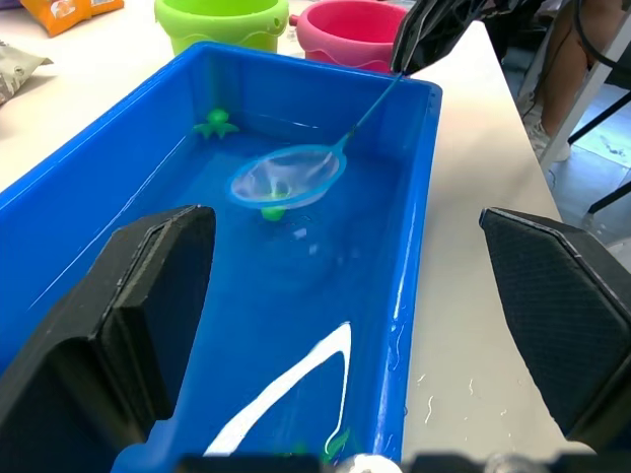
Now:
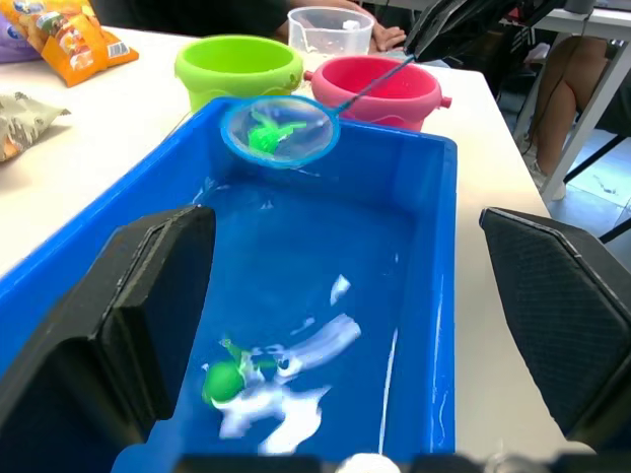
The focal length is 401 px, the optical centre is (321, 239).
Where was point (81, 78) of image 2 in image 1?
[64, 27]
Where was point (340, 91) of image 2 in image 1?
[325, 36]
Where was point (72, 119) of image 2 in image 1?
[55, 68]
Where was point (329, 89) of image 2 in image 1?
[314, 34]
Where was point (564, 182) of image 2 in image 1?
[569, 142]
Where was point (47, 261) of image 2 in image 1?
[17, 200]
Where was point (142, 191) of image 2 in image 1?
[118, 135]
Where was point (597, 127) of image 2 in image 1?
[607, 83]
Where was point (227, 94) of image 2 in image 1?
[208, 39]
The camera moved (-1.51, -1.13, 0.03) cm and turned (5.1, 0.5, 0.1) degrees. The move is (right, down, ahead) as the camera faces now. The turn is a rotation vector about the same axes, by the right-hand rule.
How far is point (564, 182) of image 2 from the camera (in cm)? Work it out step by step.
In image 1: (569, 142)
Lens distortion: small
Without the rotation = (569, 142) rotated by (-5.1, -0.5, -0.1) degrees = (560, 179)
Parallax in x = 560 - 564 = -4 px, too small to triangulate
Depth: about 160.8 cm
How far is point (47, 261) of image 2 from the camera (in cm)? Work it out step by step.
In image 1: (17, 200)
Lens distortion: small
Without the rotation = (17, 200) rotated by (-5.1, -0.5, -0.1) degrees = (13, 236)
Parallax in x = 13 - 47 = -34 px
Pixels from centre = 13 - 321 = -308 px
Depth = (focal length * move right - pixels from centre * move ahead) / parallax = (401 * (-1.51) - (-308) * 0.03) / (-34) = (-605.51 - (-9.24)) / (-34) = -596.27 / (-34) = 17.5 cm
